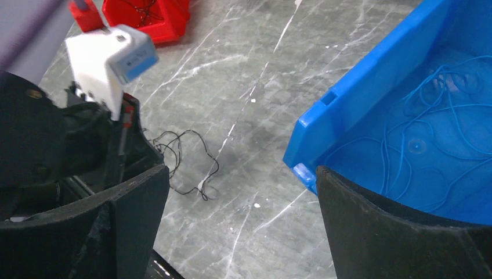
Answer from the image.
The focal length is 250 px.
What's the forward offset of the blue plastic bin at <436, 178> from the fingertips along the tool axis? 5.2 centimeters
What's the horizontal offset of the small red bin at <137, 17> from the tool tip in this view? 20.5 centimeters to the left
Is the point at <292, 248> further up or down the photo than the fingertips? down
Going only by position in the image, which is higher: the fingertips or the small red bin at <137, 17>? the small red bin at <137, 17>
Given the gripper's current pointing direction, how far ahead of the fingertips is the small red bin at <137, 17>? 38.7 centimeters
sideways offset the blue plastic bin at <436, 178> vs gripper 19.6 centimeters to the right
